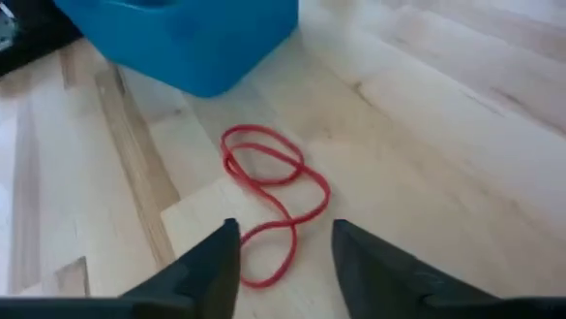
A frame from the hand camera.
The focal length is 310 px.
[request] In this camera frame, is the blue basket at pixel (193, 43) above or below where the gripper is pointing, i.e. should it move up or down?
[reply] up
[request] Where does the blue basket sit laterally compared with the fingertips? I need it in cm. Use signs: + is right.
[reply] -4.8
